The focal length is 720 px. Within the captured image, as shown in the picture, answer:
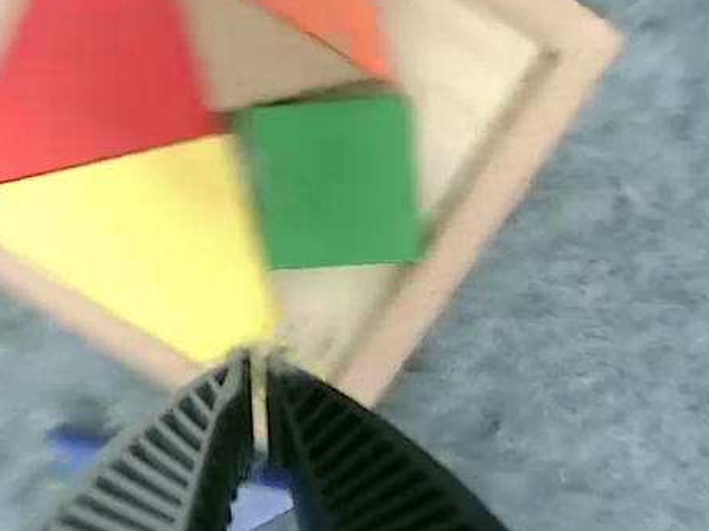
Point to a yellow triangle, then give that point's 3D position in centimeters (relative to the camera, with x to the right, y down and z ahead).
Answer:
[141,246], at (-4.4, -0.4, 14.8)

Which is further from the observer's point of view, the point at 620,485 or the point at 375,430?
the point at 620,485

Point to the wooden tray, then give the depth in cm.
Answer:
[560,46], 13.9 cm

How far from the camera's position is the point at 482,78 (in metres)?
0.140

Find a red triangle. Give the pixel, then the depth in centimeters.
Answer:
(78,65), 13.8 centimeters

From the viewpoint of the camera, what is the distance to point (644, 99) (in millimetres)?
146

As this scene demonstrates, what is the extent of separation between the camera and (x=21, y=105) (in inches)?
5.50

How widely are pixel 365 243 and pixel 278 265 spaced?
0.061 feet

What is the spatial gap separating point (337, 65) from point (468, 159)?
3.2cm

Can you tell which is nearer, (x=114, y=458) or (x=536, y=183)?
(x=114, y=458)

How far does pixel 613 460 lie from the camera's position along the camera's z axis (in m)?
0.173

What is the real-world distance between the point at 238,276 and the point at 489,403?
6.5 centimetres

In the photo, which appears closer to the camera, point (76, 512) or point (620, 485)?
point (76, 512)

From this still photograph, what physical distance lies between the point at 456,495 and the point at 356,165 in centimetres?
7.2

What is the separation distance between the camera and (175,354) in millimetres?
156

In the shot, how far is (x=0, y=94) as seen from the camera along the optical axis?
5.49 inches

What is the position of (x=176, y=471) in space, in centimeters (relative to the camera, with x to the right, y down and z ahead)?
(-2.4, 2.8, 9.5)

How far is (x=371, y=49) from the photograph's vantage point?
139mm

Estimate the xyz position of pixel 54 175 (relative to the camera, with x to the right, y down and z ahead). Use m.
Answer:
(-0.060, -0.018, 0.143)

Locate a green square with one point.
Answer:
(333, 176)

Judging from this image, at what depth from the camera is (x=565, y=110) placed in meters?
0.142
